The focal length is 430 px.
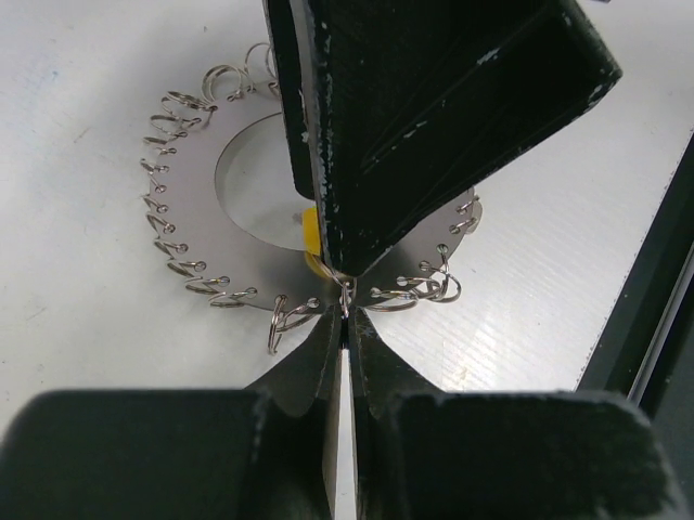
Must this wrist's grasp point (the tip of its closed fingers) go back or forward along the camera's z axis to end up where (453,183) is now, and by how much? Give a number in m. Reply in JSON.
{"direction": "back", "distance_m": 0.043}

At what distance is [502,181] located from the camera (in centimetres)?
22.6

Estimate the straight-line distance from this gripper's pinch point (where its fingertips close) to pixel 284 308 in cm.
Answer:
3.9

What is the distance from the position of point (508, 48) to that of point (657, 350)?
207 millimetres

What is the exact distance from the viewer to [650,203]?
0.233m

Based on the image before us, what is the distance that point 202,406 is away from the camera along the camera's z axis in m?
0.034

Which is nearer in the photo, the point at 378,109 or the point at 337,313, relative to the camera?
the point at 378,109

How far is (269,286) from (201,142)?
0.082m

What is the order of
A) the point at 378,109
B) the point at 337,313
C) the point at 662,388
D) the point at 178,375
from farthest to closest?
the point at 662,388
the point at 178,375
the point at 337,313
the point at 378,109

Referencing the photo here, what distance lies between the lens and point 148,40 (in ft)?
0.734

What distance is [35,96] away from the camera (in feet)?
0.693

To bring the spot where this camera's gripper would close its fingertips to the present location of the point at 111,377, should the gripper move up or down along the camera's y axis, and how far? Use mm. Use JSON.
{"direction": "down", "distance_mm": 29}

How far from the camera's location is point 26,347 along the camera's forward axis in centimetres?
18.6

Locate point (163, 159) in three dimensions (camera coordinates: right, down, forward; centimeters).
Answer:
(-8.5, -5.3, 20.3)

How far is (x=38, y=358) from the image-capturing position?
0.607 feet

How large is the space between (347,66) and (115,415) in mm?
72

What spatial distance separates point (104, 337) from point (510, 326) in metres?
0.189

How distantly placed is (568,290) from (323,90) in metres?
0.184

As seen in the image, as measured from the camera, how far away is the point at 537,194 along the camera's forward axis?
0.742 ft

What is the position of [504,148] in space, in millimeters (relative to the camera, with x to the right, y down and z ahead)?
(38, -28, 98)

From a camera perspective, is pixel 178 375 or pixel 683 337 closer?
pixel 178 375

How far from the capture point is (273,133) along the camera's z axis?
0.218 m

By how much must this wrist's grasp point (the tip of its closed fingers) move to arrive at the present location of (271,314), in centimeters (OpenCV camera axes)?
(-3.0, 0.3, 4.8)

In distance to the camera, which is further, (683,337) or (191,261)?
(683,337)

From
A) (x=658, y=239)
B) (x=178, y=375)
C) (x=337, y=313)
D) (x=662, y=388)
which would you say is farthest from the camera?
(x=658, y=239)

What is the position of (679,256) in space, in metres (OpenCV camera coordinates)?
(0.189, -0.009, 0.233)

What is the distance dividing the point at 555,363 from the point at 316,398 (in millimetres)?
174
